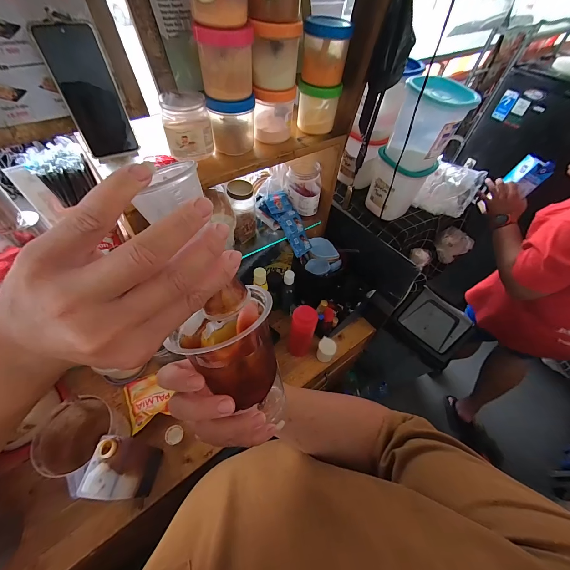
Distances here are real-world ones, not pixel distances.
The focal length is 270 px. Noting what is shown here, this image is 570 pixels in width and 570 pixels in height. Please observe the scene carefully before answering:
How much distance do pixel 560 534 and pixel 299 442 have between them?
23.1cm

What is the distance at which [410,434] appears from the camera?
32.9cm

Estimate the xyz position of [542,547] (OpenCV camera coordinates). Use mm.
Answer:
(173, 176, 180)

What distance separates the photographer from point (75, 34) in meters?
0.359

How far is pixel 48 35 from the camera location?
0.347m

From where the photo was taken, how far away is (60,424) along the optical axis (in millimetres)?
580

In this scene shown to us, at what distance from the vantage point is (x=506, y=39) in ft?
4.316

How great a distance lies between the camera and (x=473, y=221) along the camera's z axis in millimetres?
1318

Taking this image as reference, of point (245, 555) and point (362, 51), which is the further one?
point (362, 51)

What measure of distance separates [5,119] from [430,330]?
4.463 ft

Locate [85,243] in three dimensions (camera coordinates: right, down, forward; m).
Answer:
(-0.101, -0.021, 0.135)

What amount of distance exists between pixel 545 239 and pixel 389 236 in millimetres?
395

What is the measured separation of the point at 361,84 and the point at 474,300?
0.971m

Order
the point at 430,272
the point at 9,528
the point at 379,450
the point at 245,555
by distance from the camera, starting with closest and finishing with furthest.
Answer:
the point at 245,555 → the point at 379,450 → the point at 9,528 → the point at 430,272

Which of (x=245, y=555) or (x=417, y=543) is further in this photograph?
(x=245, y=555)

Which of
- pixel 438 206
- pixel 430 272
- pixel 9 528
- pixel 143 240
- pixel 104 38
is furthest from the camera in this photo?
pixel 430 272

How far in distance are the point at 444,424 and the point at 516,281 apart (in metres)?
1.032

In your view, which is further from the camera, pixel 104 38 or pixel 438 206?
pixel 438 206

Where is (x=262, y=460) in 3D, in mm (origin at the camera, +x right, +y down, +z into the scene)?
(-31, 246, 375)

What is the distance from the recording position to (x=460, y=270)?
153.7 cm

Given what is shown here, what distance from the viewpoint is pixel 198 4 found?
0.370m

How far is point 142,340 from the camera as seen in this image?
0.494ft

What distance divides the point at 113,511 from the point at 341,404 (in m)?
0.579
